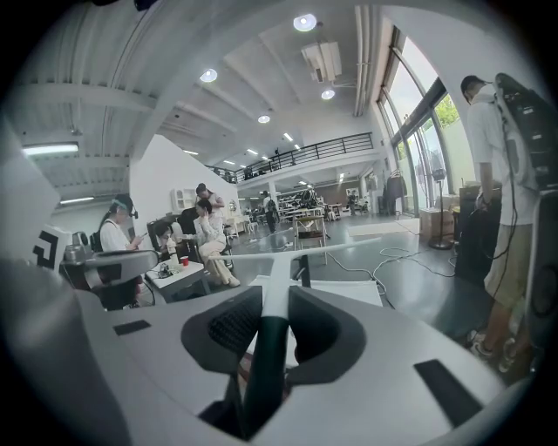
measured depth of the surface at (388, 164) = 3.4 m
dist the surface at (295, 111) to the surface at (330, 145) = 2.3 m
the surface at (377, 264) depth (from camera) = 1.4 m
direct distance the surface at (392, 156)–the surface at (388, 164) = 0.3 m
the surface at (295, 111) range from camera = 5.0 m
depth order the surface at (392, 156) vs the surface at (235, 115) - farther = the surface at (235, 115)
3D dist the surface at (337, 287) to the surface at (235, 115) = 7.5 m
